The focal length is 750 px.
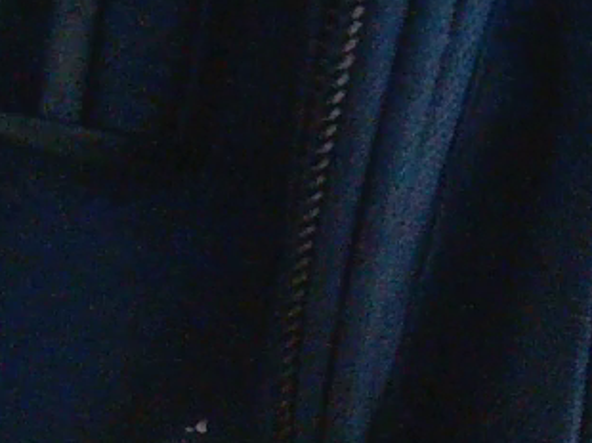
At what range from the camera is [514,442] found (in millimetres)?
91

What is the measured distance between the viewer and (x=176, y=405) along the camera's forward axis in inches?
4.35

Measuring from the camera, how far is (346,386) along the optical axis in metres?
0.074

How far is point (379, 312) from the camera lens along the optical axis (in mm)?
74

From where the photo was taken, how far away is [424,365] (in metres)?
0.099

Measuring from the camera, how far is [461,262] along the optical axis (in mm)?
98

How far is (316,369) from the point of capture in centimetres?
7.4

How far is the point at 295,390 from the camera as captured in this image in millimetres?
75

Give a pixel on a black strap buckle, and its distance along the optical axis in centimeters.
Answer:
[48, 8], 9.3 centimeters

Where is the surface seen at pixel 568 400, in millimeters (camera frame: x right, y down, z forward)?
(33, 21, 88)

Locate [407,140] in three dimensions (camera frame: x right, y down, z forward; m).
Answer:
(0.011, -0.008, 0.072)
